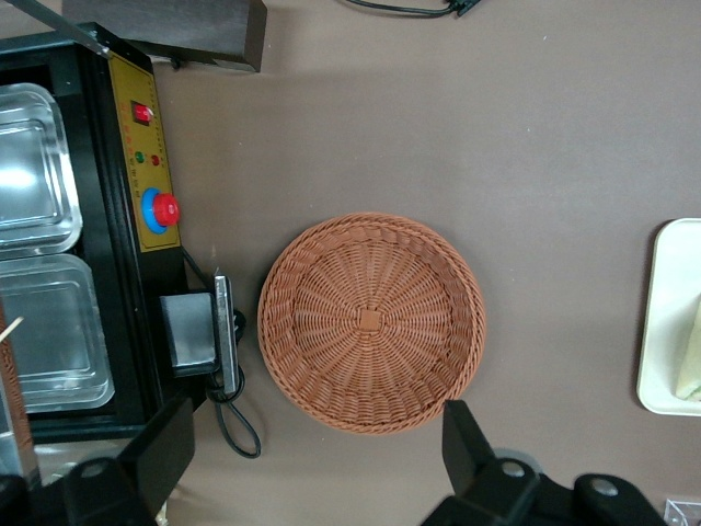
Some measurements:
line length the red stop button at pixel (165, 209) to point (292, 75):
9.5 inches
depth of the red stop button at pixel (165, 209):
20.7 inches
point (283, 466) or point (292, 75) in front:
Point (292, 75)
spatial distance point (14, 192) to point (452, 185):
20.8 inches
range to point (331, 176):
22.6 inches
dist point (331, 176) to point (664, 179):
16.9 inches
